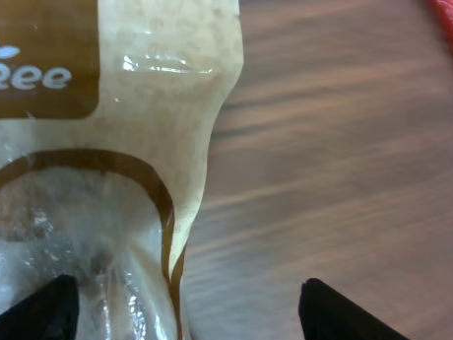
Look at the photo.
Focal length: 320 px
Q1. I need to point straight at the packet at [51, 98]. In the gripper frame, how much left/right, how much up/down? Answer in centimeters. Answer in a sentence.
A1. Aligning the claw with the packet at [51, 98] in gripper coordinates takes 4.6cm to the left and 5.1cm up.

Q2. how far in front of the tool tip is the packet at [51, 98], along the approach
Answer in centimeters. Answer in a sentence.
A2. The approach depth from the fingertips to the packet at [51, 98] is about 3.4cm.

